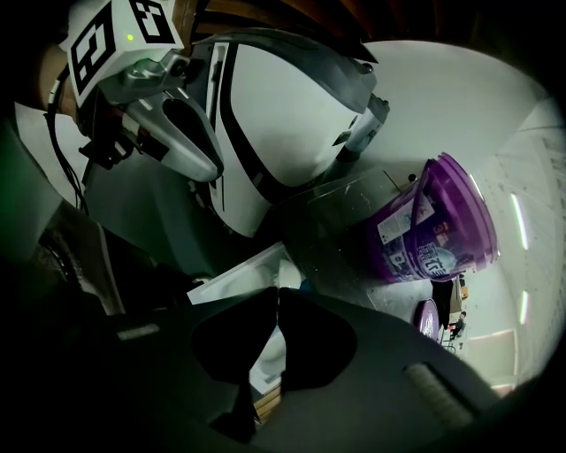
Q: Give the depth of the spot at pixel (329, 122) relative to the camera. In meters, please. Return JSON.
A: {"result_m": 0.278}
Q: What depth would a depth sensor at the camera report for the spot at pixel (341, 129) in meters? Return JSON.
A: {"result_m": 0.331}
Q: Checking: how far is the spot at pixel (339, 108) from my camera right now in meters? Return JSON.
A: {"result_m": 0.245}
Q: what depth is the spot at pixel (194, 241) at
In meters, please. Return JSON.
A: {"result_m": 0.820}
